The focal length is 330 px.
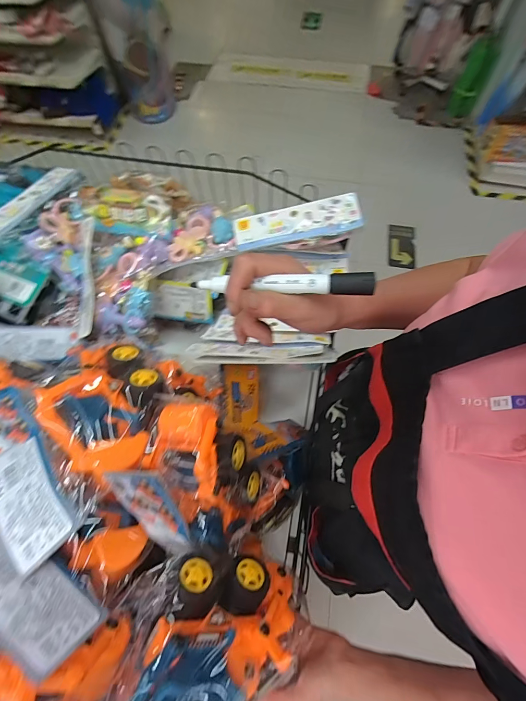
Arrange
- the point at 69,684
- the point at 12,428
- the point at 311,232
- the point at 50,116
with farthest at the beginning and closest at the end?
the point at 50,116, the point at 311,232, the point at 12,428, the point at 69,684

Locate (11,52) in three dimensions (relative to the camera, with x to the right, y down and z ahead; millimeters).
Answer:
(-1300, -1542, 1685)

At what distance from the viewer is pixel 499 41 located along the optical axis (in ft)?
6.108

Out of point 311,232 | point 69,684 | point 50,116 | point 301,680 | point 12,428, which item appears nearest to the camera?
point 69,684

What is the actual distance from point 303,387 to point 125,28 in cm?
224.7

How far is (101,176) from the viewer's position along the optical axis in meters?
0.818

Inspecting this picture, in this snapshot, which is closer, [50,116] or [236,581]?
[236,581]

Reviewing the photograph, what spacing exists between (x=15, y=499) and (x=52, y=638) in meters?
0.138

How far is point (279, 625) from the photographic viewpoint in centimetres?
35.1

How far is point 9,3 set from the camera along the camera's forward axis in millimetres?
1475

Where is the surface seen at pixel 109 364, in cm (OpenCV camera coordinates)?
(-22.8, 2.1, 48.4)

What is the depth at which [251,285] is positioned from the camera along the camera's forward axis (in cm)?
27.1

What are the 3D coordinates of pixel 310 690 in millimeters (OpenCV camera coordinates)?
(51, 362, 349)

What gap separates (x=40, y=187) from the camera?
68.8 cm

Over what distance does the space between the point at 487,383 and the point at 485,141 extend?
2197 millimetres

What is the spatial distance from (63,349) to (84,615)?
1.515ft

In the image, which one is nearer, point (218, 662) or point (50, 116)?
point (218, 662)

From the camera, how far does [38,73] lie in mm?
1760

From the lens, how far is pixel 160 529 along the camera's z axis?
1.247 ft

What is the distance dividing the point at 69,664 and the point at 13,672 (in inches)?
1.67

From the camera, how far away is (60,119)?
75.28 inches

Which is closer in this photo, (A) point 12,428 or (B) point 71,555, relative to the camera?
(B) point 71,555

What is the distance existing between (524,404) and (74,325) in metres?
0.717
